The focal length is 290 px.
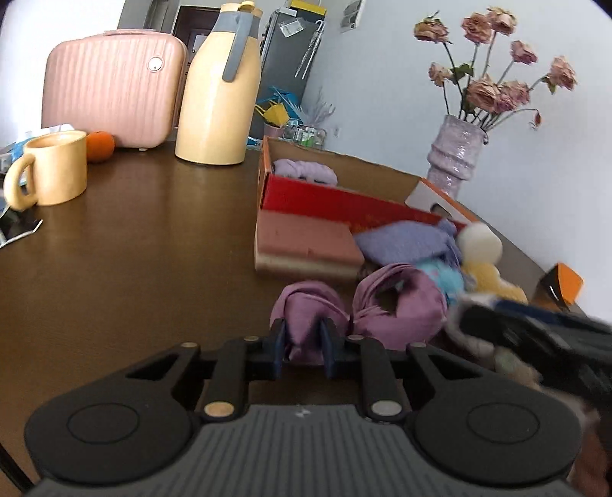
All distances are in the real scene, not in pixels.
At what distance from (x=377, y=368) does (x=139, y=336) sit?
157 millimetres

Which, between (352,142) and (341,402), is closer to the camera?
(341,402)

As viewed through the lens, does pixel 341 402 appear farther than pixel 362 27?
No

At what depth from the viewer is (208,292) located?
0.713 feet

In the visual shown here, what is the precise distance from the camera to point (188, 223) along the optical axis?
0.29 meters

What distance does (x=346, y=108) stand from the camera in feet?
5.80

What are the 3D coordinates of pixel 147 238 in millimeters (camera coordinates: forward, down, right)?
(251, -18, -154)

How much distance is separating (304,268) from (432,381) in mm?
193

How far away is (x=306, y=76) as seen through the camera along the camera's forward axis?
102.81 inches

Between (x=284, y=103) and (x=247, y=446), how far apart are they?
2.75 meters

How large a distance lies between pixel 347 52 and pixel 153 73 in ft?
6.48

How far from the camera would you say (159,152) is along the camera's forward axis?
0.48m

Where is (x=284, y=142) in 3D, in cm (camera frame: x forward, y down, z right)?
(46.7, -19.7, -3.6)

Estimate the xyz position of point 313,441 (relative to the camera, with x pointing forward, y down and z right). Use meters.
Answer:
(0.048, 0.037, 0.002)

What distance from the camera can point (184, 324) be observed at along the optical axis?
18.4 cm

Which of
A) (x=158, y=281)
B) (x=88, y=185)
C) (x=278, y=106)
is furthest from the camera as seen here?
(x=278, y=106)

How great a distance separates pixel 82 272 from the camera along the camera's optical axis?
186 mm

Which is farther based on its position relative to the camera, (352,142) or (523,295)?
(352,142)

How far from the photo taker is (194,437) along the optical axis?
47 mm

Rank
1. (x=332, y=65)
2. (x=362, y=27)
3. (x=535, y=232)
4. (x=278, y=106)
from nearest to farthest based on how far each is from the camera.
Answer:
1. (x=535, y=232)
2. (x=362, y=27)
3. (x=332, y=65)
4. (x=278, y=106)

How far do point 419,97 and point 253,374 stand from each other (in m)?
1.36

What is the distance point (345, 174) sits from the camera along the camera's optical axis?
0.51m

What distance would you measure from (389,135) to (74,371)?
1.49 m
